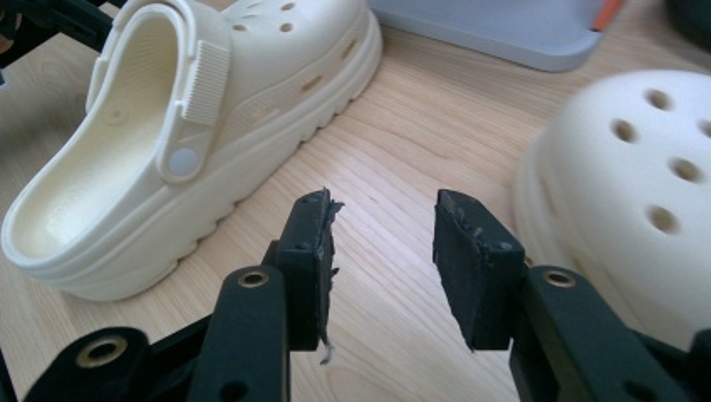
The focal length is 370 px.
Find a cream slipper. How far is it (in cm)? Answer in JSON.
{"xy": [218, 87], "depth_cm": 17.6}
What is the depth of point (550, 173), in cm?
14.7
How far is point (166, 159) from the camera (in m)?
0.176
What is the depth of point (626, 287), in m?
0.122
